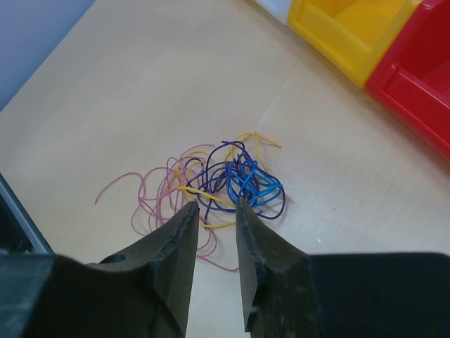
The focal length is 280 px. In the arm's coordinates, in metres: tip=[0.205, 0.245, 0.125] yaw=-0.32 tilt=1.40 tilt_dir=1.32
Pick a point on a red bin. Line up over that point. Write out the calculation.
Red bin: at (410, 81)
Spot straight below the gripper: (269, 250)
Offset right in the image: about 0.127 m
Offset up in the image: about 0.094 m
Image right, in the arm's axes = (cos(yaw), sin(yaw)) = (cos(-0.32), sin(-0.32)) = (0.949, -0.315)
Image up, in the arm's axes = (-sin(yaw), cos(yaw)) = (0.315, 0.949)
Move = offset right * image right + offset up * image up = 0.127 * (0.949, -0.315) + 0.094 * (0.315, 0.949) = (0.150, 0.049) m
Goal = tip + move = (0.205, 0.245) + (0.150, 0.049) = (0.355, 0.294) m
Length of the move = sqrt(0.150^2 + 0.049^2) = 0.158 m
Already lined up (within 0.02 m)? 0.158 >= 0.02, so no
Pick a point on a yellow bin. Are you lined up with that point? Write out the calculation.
Yellow bin: at (330, 29)
Spot straight below the gripper: (269, 250)
Offset right in the image: about 0.087 m
Offset up in the image: about 0.173 m
Image right, in the arm's axes = (cos(yaw), sin(yaw)) = (cos(-0.32), sin(-0.32)) = (0.949, -0.315)
Image up, in the arm's axes = (-sin(yaw), cos(yaw)) = (0.315, 0.949)
Move = offset right * image right + offset up * image up = 0.087 * (0.949, -0.315) + 0.173 * (0.315, 0.949) = (0.137, 0.137) m
Goal = tip + move = (0.205, 0.245) + (0.137, 0.137) = (0.342, 0.382) m
Length of the move = sqrt(0.137^2 + 0.137^2) = 0.194 m
Lined up (within 0.02 m)? 0.194 >= 0.02, so no
